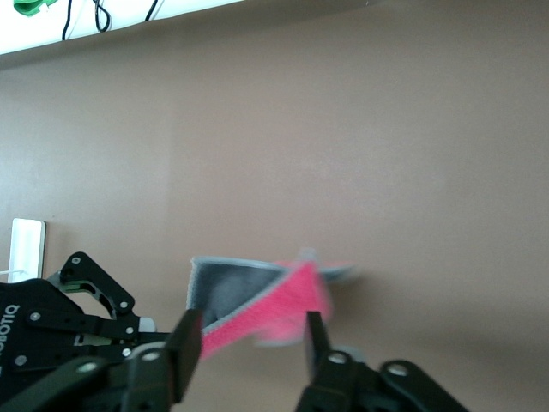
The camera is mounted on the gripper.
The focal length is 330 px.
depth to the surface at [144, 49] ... 0.652 meters
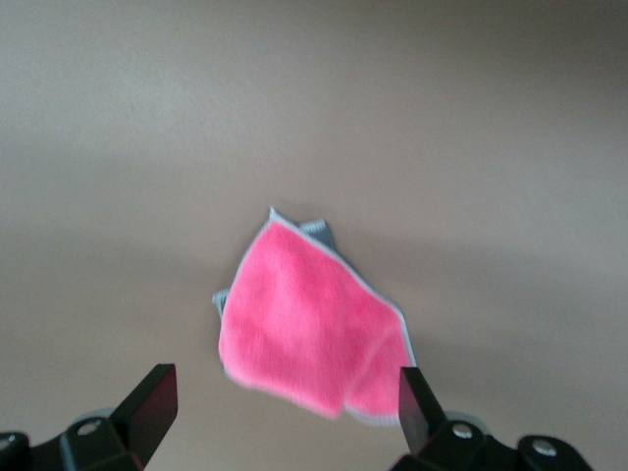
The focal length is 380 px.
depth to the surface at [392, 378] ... 0.317 meters
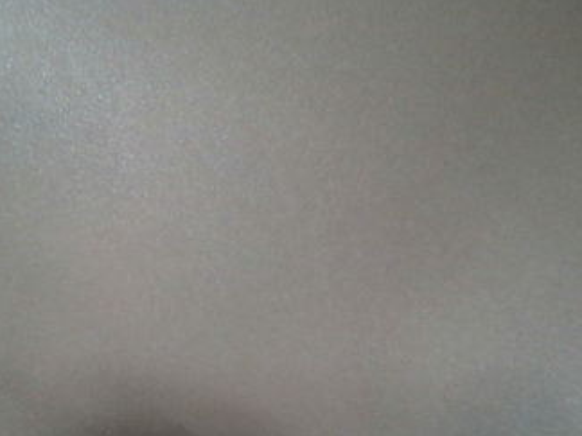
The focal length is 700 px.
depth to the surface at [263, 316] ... 0.166 meters
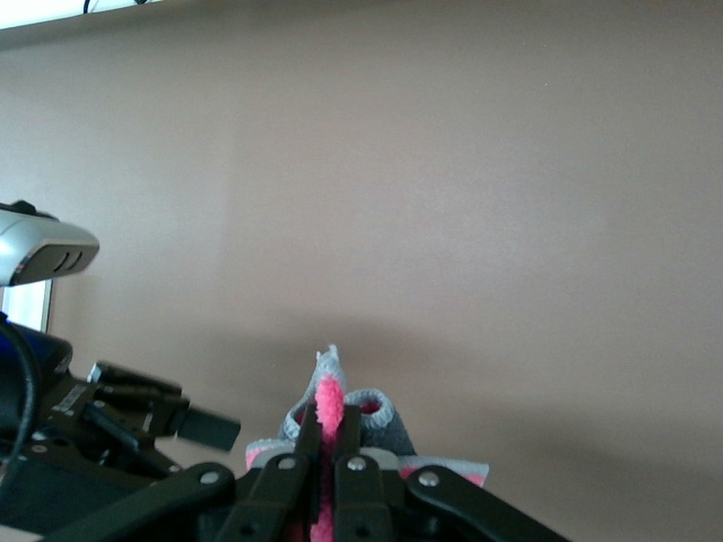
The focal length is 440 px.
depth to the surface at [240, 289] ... 0.571 meters
